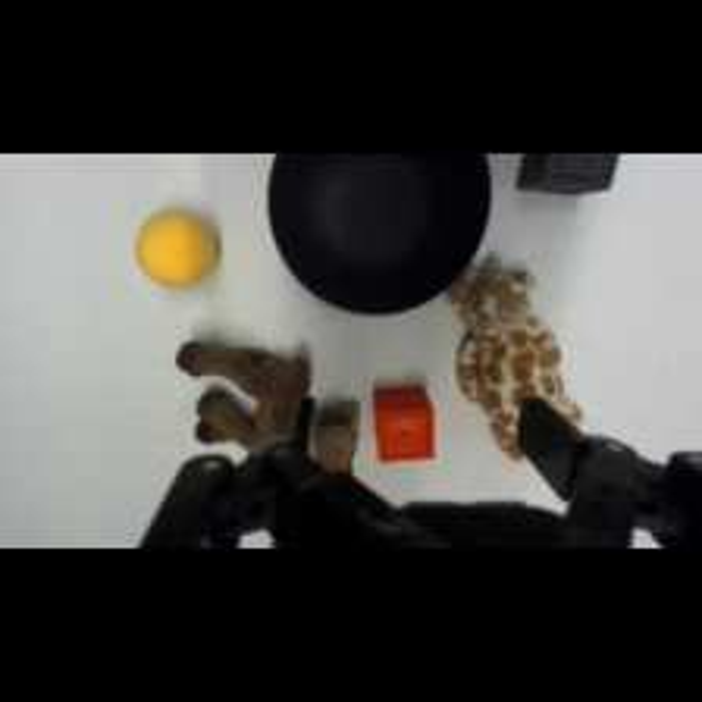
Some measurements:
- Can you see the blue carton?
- no
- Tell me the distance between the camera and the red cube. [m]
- ~0.375 m
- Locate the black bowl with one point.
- <380, 227>
